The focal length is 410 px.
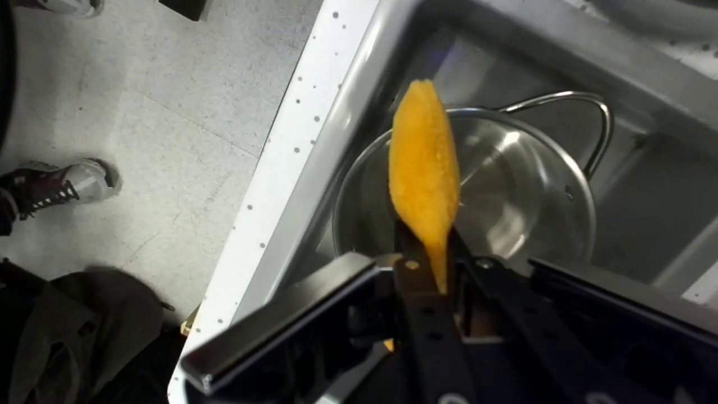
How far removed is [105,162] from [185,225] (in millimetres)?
213

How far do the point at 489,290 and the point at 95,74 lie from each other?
942 mm

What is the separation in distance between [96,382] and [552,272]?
3.056 feet

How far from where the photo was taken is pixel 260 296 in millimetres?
241

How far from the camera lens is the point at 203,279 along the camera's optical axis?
0.958 m

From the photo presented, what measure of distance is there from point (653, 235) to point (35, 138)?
110.1 cm

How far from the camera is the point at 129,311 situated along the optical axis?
2.942ft

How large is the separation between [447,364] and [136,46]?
89.4cm

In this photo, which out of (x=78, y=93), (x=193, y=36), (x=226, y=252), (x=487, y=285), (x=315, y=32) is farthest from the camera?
(x=78, y=93)

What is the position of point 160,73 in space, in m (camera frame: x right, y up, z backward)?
(-0.383, 0.248, -0.796)

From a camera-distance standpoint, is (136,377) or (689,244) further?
(136,377)

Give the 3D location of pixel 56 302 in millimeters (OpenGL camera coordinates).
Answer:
(-603, -201, -825)

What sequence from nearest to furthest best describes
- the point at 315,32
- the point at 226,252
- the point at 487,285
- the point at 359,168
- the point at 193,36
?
the point at 487,285
the point at 315,32
the point at 359,168
the point at 226,252
the point at 193,36

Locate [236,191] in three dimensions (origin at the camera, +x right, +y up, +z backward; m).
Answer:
(-0.255, 0.022, -0.862)

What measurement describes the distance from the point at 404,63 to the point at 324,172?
0.217ft

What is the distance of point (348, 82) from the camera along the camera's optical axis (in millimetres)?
187

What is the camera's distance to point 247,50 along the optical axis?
753mm

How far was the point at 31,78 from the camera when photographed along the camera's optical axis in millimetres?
843

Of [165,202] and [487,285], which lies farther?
[165,202]

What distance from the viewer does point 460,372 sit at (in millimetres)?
77

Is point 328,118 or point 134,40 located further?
point 134,40

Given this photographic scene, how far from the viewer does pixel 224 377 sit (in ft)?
0.268

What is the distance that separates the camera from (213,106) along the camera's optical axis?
80.3 centimetres
